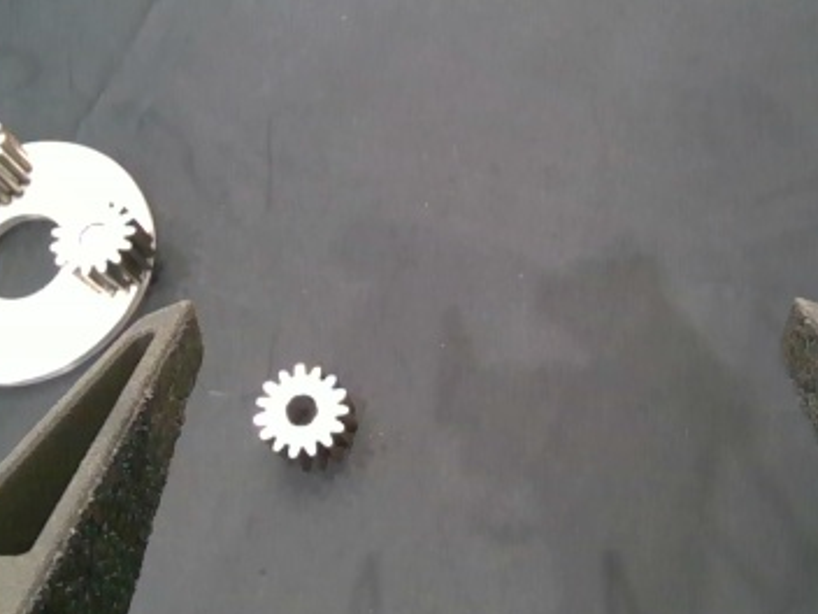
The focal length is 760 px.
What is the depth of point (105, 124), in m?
0.426
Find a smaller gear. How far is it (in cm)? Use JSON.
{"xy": [305, 419], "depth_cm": 34.7}
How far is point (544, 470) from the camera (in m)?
0.342
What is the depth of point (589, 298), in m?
0.368
